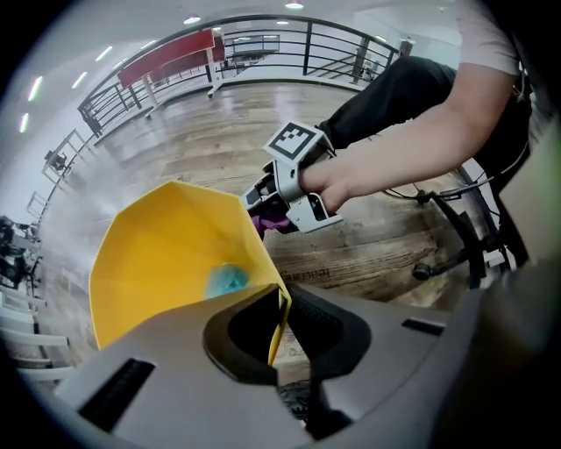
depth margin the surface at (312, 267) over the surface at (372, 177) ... 21 cm
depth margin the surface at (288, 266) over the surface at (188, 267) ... 20 cm
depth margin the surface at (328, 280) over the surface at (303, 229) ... 17 cm
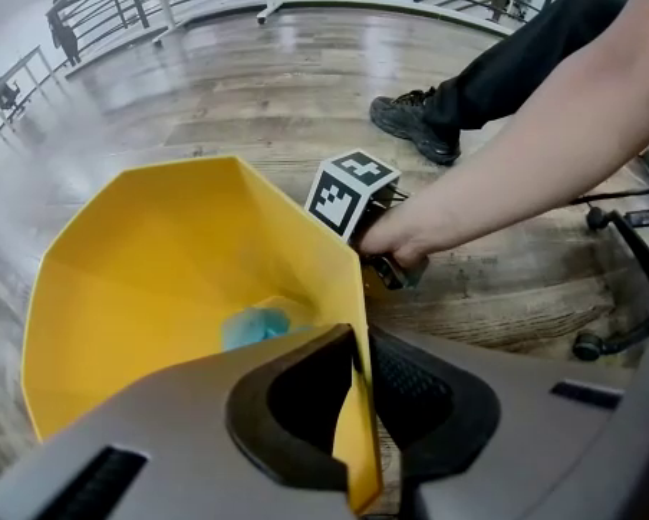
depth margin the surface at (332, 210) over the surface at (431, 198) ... 4 cm
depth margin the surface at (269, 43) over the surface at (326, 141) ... 28 cm
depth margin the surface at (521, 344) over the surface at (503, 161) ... 19 cm
